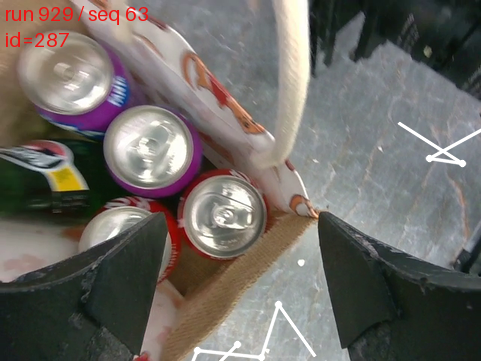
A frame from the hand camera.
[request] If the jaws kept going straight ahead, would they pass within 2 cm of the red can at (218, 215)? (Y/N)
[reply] N
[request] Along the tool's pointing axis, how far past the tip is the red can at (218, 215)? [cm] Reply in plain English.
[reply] The fingertips would come level with the red can at (218, 215) after a forward move of 2.3 cm.
